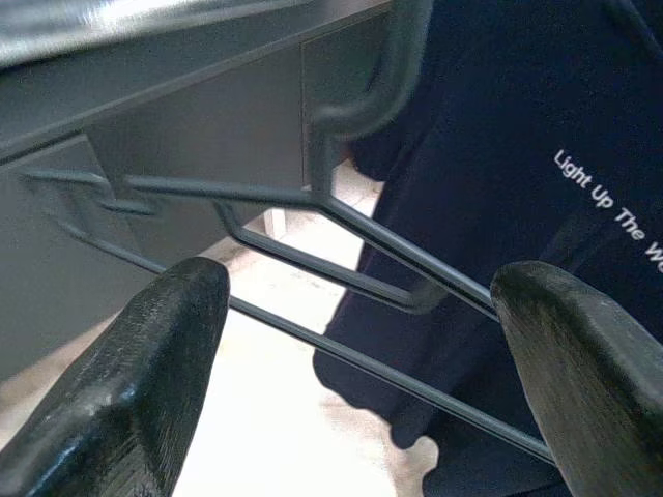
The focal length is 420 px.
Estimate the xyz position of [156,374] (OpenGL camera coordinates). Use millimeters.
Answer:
(-26, -18, -61)

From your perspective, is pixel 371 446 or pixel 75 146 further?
pixel 371 446

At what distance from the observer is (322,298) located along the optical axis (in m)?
1.016

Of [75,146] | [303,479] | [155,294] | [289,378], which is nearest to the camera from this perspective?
[155,294]

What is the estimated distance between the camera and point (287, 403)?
85.2cm

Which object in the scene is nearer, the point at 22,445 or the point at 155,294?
the point at 22,445

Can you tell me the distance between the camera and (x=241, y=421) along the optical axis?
824 mm

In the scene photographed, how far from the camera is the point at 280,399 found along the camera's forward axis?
856 millimetres

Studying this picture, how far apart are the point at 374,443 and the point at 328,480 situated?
4.33 inches

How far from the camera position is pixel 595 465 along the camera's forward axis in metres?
0.065

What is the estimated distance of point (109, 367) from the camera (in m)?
0.059

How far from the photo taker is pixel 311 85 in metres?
0.785

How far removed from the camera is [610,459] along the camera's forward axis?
2.43 inches

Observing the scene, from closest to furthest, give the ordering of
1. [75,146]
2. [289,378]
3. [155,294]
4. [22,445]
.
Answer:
[22,445] < [155,294] < [75,146] < [289,378]

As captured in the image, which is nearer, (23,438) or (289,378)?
(23,438)

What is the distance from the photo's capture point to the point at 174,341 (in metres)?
0.067

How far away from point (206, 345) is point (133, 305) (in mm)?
18

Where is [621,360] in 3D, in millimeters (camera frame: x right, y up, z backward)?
(42, -16, -61)

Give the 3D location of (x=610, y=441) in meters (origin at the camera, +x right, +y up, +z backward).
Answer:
(0.040, -0.028, -0.061)

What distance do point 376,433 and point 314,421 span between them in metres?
0.125

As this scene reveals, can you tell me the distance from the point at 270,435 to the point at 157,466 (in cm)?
82.3

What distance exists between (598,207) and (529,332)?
0.806 feet

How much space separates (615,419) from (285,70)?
74.7 centimetres
